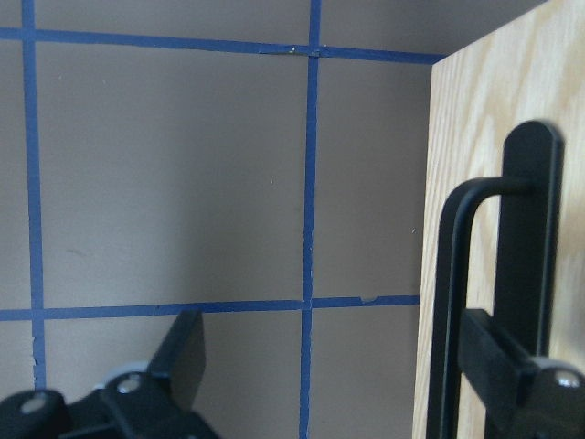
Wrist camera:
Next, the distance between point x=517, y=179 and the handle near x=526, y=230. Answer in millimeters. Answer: about 26 mm
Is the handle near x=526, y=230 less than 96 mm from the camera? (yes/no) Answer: no
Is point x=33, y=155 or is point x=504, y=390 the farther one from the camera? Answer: point x=33, y=155
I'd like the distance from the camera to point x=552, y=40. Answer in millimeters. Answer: about 205 mm
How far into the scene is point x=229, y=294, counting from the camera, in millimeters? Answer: about 397 mm
